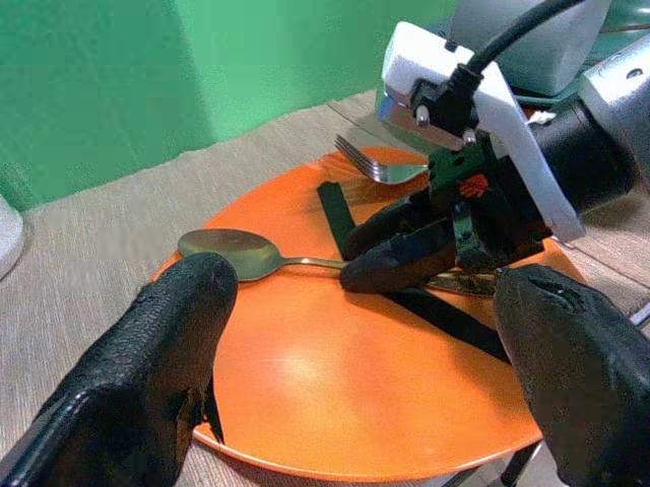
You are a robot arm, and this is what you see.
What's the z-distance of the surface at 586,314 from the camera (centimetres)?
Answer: 7.2cm
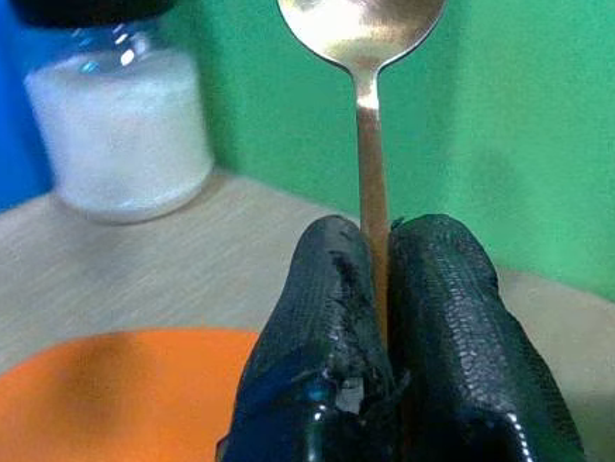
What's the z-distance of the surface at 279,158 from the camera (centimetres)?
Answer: 39.8cm
